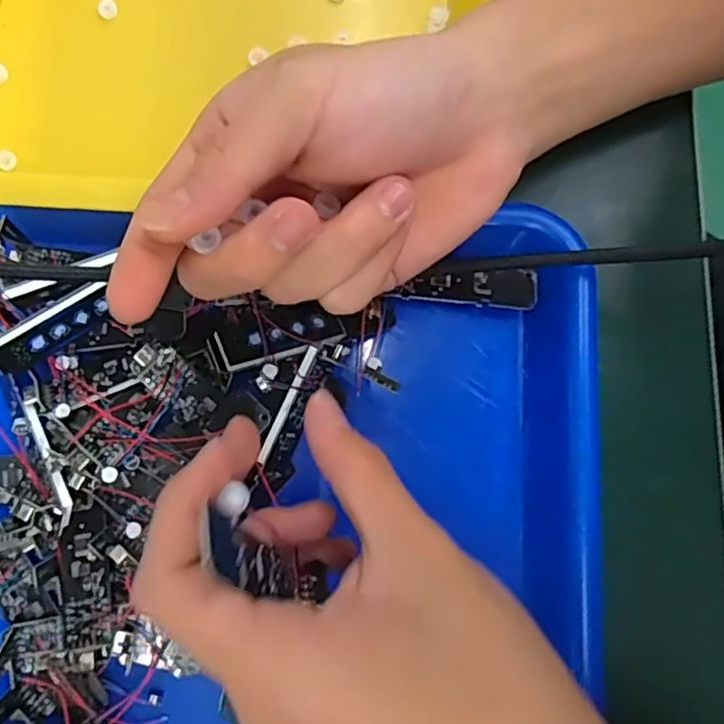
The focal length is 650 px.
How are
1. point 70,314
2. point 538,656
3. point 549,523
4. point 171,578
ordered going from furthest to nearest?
point 549,523 > point 70,314 > point 538,656 > point 171,578

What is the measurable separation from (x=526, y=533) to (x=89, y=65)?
28.1cm

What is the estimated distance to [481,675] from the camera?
168 millimetres

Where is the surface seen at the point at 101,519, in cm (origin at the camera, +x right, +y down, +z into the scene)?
(-10.3, 6.2, 24.8)

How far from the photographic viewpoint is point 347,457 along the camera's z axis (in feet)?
0.642

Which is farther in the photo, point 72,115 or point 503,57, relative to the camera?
point 72,115

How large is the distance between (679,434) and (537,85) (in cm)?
15.5

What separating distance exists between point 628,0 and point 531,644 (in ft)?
0.686

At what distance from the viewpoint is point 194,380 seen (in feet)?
0.824

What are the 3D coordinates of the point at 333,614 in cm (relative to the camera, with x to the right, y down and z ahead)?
(-0.8, 6.1, 16.3)

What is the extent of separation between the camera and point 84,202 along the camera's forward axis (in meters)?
0.246

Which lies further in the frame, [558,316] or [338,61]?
[558,316]

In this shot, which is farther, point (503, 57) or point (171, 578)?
point (503, 57)

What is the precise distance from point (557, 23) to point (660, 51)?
4.5 centimetres

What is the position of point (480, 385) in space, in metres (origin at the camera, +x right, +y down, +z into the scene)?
(0.047, 0.009, 0.282)

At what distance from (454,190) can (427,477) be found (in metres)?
0.120

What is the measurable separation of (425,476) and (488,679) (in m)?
0.108

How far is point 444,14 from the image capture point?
0.292 metres

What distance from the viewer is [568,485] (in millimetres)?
273

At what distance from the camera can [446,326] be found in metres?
0.280

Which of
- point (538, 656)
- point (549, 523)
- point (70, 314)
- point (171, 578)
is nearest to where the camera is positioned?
point (171, 578)

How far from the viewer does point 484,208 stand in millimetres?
213

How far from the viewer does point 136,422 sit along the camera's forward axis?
248 millimetres
